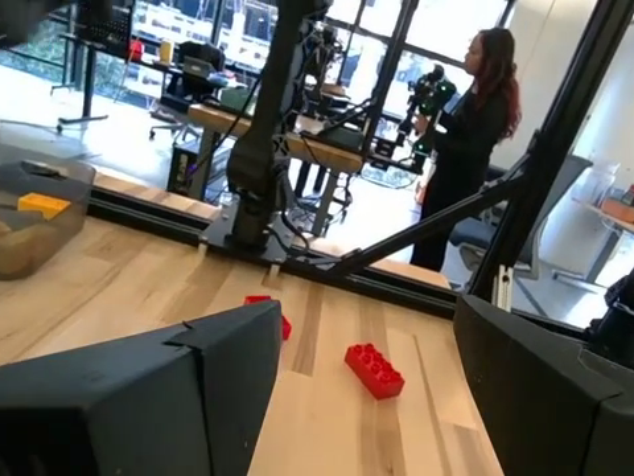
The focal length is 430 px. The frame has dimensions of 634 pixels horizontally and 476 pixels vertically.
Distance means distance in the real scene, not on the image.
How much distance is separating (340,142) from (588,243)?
2976 mm

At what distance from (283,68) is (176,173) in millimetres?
2148

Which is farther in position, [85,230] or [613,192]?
[613,192]

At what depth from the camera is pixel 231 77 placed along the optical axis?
367.0cm

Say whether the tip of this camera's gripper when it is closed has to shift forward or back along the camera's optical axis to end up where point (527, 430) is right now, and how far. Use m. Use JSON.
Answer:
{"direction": "back", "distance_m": 0.036}

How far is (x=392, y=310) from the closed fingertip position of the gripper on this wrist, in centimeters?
53.6

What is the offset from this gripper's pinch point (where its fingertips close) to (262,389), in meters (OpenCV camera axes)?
(-0.024, 0.012, -0.020)

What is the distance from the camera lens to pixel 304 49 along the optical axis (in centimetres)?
54.5

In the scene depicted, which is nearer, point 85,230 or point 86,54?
point 85,230

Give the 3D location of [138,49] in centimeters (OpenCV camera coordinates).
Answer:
(-156.9, -165.2, 378.5)

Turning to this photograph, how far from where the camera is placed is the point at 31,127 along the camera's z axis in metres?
3.45

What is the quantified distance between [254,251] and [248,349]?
55.0 centimetres

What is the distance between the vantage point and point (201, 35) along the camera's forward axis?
382.4 cm

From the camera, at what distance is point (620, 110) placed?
3639 mm

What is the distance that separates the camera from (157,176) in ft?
10.75

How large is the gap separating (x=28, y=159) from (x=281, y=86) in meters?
0.36

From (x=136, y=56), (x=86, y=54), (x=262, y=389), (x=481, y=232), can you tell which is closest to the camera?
(x=262, y=389)

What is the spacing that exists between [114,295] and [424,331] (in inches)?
15.71

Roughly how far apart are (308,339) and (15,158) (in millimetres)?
463

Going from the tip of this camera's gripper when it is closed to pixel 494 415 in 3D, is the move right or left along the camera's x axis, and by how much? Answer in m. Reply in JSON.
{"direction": "right", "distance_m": 0.023}

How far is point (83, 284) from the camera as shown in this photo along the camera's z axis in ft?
1.55

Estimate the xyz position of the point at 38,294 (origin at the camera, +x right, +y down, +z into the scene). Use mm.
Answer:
(-282, 57, 437)

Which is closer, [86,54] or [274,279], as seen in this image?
[274,279]

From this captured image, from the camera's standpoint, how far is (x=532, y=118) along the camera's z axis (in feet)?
11.95

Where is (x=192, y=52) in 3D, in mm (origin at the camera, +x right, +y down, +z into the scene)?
(-1055, -1571, 3648)

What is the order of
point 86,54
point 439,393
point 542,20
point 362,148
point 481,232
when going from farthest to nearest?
1. point 86,54
2. point 542,20
3. point 481,232
4. point 362,148
5. point 439,393

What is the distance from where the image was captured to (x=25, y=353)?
14.29 inches
